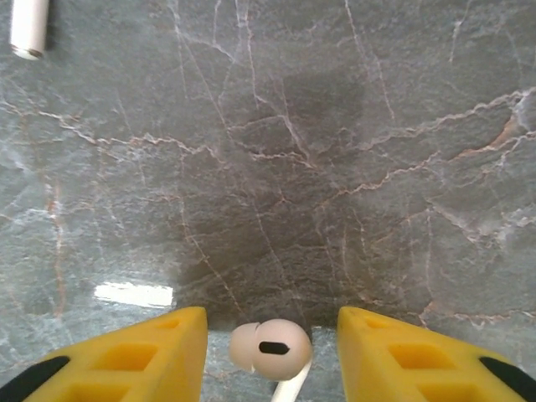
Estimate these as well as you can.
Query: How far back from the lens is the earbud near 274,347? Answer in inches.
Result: Around 3.2 inches
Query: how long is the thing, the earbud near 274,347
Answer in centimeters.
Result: Around 2.2 centimeters
